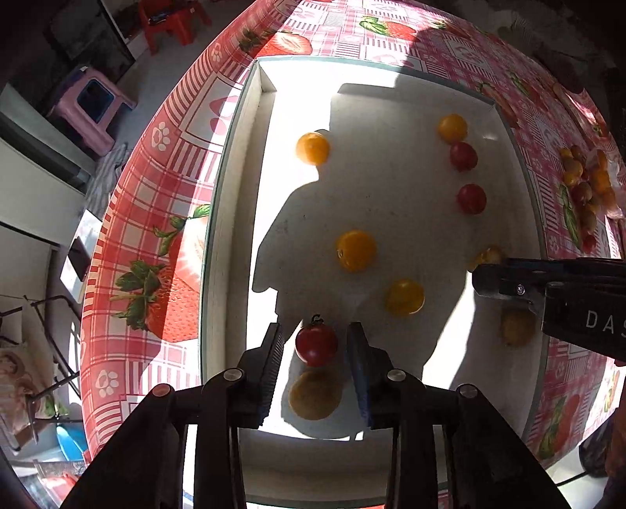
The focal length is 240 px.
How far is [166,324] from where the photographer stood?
0.125 meters

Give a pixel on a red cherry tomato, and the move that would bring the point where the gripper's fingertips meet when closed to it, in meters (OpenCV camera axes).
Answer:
(316, 345), offset (0.001, 0.003, -0.019)

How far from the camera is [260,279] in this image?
134 millimetres

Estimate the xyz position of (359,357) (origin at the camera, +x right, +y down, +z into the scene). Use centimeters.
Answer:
(1.8, 3.6, 9.0)

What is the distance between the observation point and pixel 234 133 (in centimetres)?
12.0

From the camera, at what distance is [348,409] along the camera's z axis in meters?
0.122

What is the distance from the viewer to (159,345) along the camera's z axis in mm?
122

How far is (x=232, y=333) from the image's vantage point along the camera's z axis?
0.129m

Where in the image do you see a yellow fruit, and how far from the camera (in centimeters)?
(313, 396), 10.4 centimeters

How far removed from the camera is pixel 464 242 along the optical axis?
14.0 cm

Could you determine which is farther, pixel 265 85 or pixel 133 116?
pixel 133 116

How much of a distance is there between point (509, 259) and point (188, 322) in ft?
0.704

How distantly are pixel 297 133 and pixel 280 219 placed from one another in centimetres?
6.7

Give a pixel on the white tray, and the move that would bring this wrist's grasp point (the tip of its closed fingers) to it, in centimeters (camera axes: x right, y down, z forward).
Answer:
(231,219), offset (-4.9, -6.2, 0.4)

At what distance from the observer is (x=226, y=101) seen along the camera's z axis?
0.487 feet

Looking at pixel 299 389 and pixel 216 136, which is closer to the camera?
pixel 299 389

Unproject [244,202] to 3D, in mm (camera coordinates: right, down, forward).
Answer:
(-44, -40, 142)

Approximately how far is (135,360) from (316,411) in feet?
0.369

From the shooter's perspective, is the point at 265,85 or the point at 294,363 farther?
the point at 265,85

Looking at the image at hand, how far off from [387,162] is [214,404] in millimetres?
164
